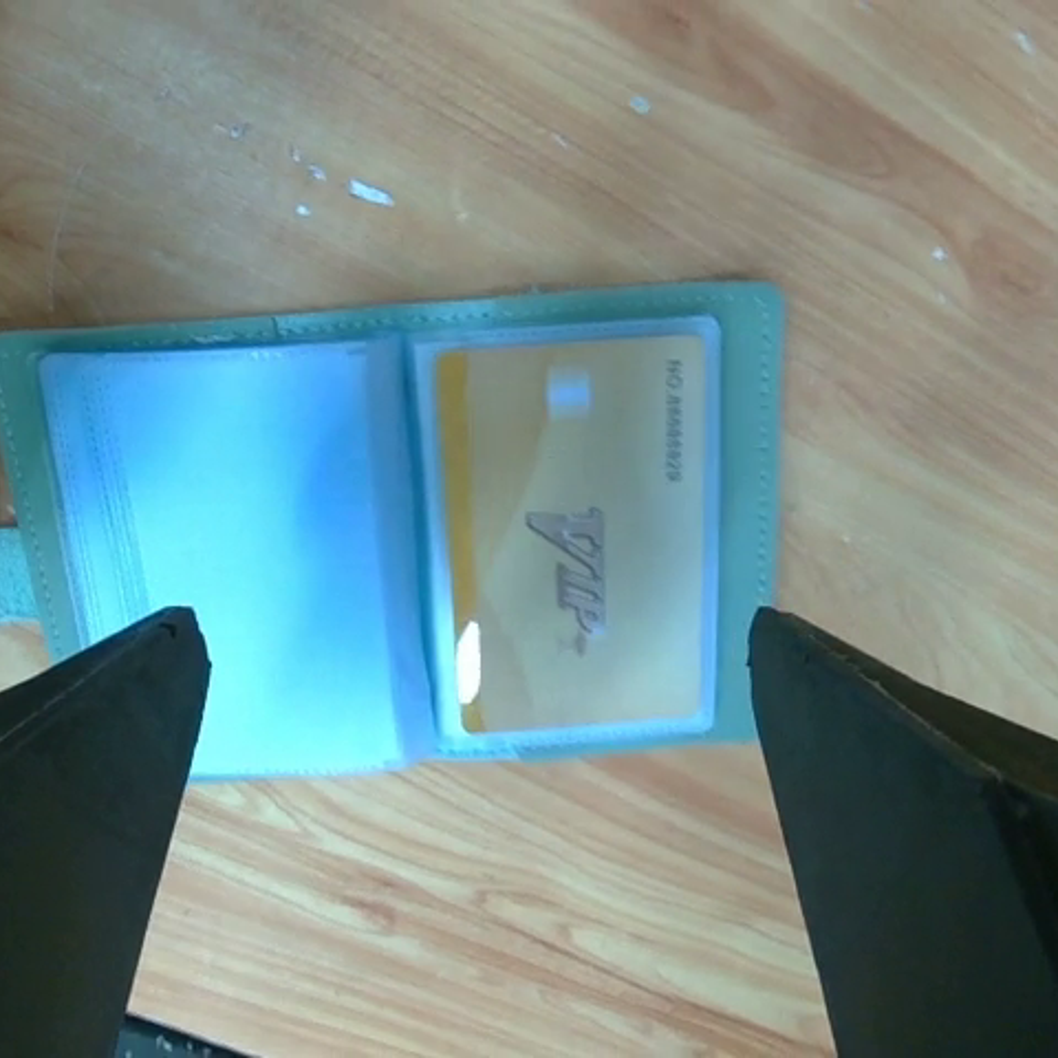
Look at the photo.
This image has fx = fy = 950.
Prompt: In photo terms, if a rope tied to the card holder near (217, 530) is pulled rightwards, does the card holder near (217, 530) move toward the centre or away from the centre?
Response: toward the centre

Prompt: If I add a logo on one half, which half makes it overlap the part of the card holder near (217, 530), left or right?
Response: left

